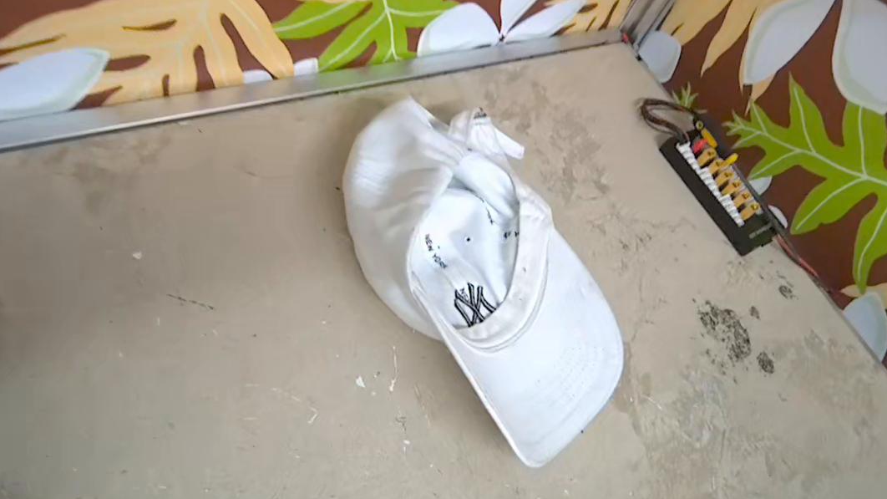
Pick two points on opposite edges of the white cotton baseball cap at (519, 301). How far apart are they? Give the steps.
Physical size ≈ 26.4 cm
Endpoints: (367, 126), (606, 401)
Size in the image = sqrt((606 - 367)^2 + (401 - 126)^2) = 364 px
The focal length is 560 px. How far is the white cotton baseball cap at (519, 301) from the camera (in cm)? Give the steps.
Depth = focal length * physical size / size in the image = 560 * 26.4 / 364 = 40.6 cm
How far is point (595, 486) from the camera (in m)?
0.40
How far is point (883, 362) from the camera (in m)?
0.64
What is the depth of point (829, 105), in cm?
61.0
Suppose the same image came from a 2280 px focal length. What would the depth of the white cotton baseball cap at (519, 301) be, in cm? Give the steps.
Depth = focal length * physical size / size in the image = 2280 * 26.4 / 364 = 165.4 cm
